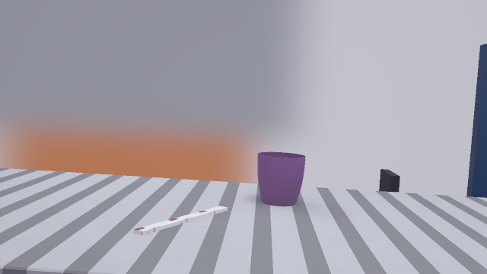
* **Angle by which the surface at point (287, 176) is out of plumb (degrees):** 5°
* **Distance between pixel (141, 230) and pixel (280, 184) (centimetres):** 27.6 cm
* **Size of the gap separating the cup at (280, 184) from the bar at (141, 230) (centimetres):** 8.4 cm
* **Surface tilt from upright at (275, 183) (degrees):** 8°
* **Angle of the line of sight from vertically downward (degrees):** 86°
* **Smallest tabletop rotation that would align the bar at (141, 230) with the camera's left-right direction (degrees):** 59°
